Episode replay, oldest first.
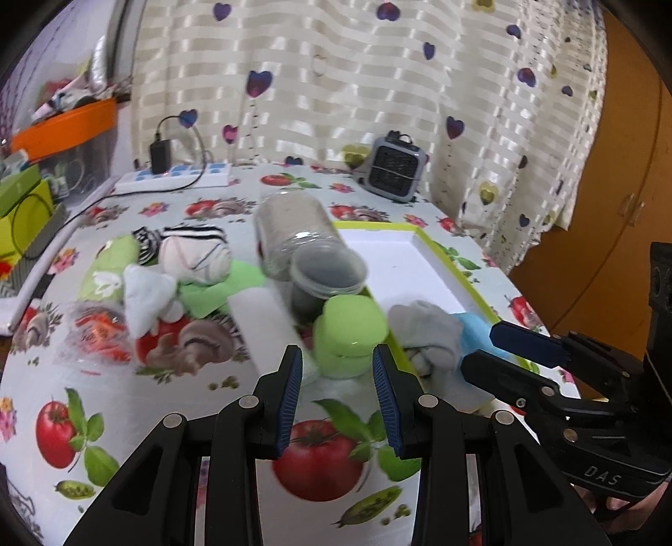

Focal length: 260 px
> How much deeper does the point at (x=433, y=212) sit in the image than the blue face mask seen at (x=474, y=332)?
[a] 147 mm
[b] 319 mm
[b] 319 mm
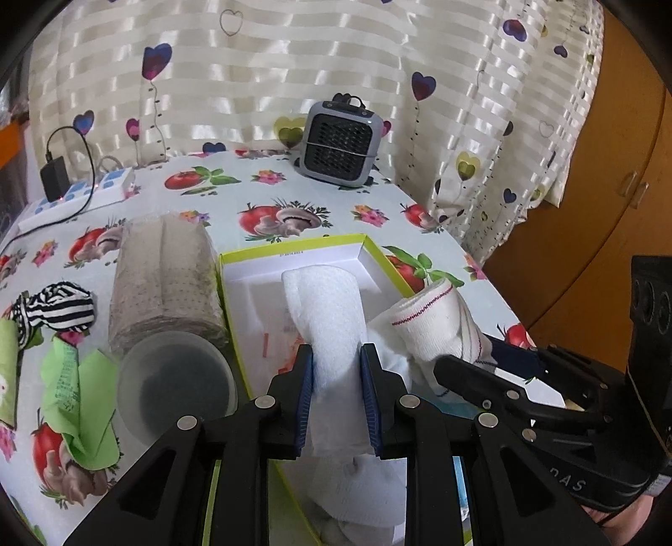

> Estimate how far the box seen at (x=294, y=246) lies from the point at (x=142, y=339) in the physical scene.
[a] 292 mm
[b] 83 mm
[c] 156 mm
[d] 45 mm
[c] 156 mm
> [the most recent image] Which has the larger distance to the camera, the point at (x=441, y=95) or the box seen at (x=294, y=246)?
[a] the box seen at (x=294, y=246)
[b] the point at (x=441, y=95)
[b] the point at (x=441, y=95)
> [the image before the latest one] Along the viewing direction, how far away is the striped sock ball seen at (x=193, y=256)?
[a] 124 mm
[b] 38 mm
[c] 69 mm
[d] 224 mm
[d] 224 mm
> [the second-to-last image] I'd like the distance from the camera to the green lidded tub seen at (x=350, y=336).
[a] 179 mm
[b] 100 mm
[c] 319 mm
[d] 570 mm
[a] 179 mm
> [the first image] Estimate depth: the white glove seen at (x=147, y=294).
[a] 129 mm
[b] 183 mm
[b] 183 mm
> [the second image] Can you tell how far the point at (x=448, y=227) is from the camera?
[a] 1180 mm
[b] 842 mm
[b] 842 mm
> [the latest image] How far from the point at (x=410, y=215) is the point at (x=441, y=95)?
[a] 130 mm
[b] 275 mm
[b] 275 mm
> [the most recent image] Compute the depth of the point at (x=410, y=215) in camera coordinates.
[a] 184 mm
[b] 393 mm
[b] 393 mm
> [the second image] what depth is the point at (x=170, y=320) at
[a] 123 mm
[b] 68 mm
[a] 123 mm
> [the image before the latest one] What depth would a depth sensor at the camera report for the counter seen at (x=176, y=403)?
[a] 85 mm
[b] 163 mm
[b] 163 mm
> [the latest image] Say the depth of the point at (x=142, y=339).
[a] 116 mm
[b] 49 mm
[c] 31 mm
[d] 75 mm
[a] 116 mm
